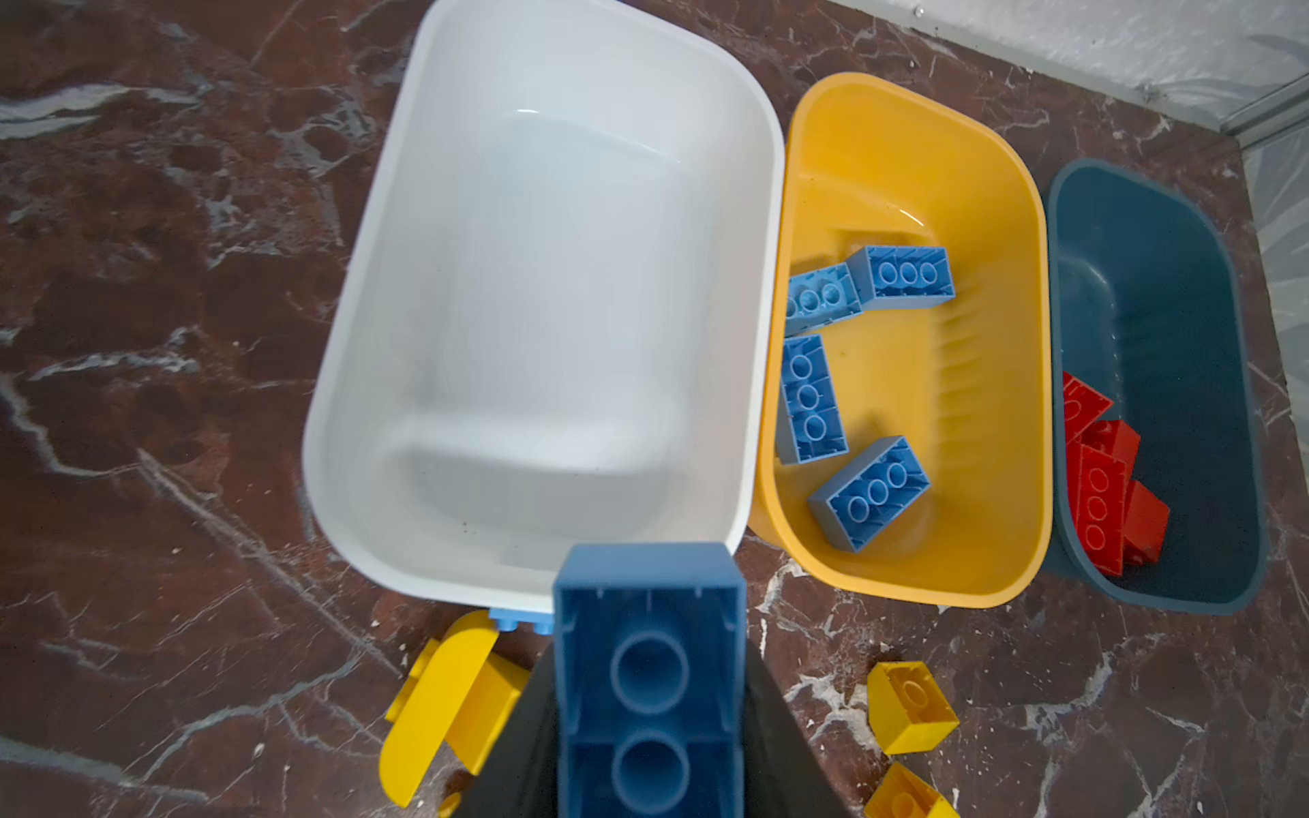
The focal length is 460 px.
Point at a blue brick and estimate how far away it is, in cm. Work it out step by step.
Position in the image: (902, 277)
Edges: (899, 246), (902, 308)
Apparent size = √((902 − 899)² + (308 − 246)²) = 62 px
True size ≈ 4.1 cm
Distance = focal length × true size ÷ apparent size = 460 × 4.1 ÷ 62 = 30.4 cm
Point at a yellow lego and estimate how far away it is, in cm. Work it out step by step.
Position in the image: (911, 717)
Edges: (871, 727), (937, 686)
Apparent size = √((937 − 871)² + (727 − 686)²) = 78 px
True size ≈ 4.2 cm
Distance = focal length × true size ÷ apparent size = 460 × 4.2 ÷ 78 = 24.8 cm
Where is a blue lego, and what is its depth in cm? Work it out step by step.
Position in the image: (648, 603)
Edges: (556, 683), (743, 679)
Apparent size = √((743 − 556)² + (683 − 679)²) = 187 px
True size ≈ 3.0 cm
Distance = focal length × true size ÷ apparent size = 460 × 3.0 ÷ 187 = 7.4 cm
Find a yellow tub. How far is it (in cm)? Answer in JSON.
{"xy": [897, 172], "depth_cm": 29.0}
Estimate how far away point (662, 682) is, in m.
0.076
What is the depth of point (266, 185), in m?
0.220
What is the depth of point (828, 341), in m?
0.286
